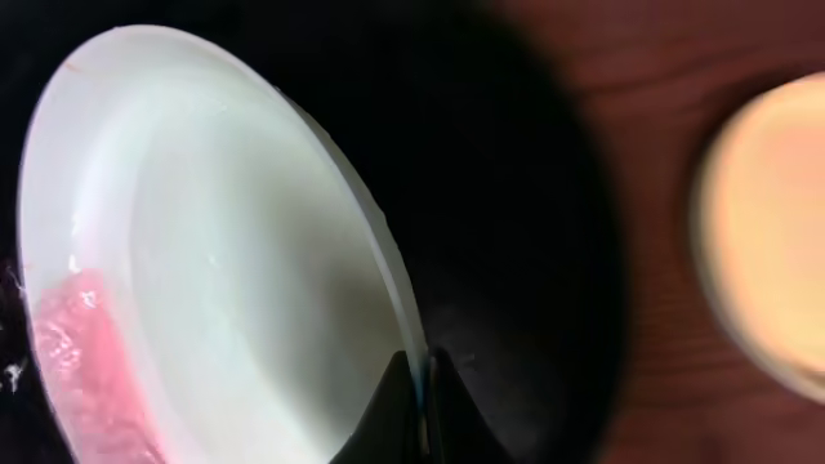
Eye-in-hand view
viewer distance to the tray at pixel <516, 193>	23.6 cm
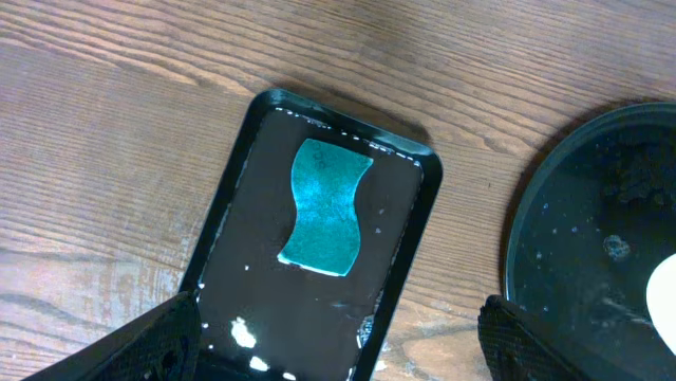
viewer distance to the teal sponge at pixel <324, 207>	31.5 cm
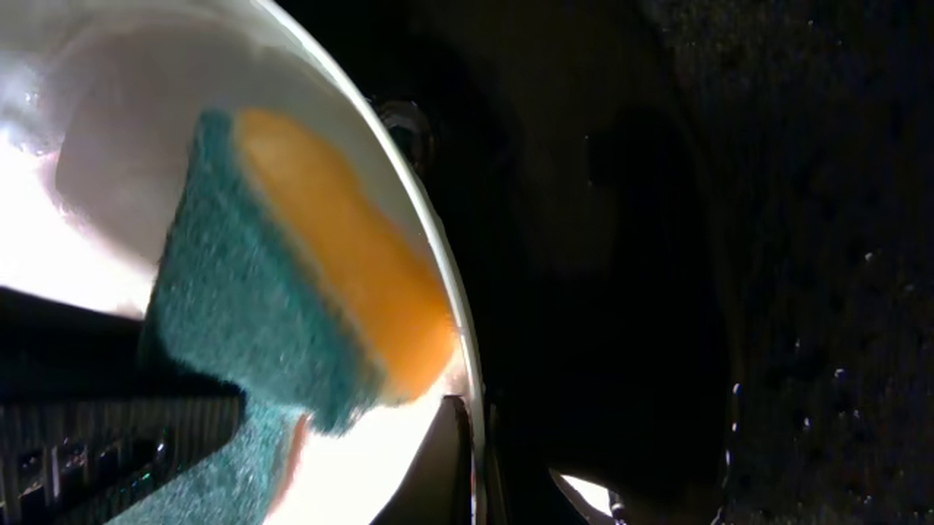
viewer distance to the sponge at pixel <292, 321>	8.0 cm
